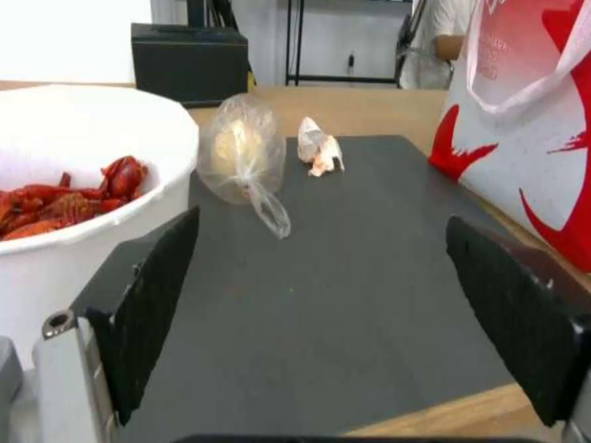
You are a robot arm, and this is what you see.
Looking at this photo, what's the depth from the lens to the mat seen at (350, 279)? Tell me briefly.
About 31.2 cm.

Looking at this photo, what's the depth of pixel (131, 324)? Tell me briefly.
About 8.3 cm.

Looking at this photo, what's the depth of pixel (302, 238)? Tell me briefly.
About 35.2 cm.

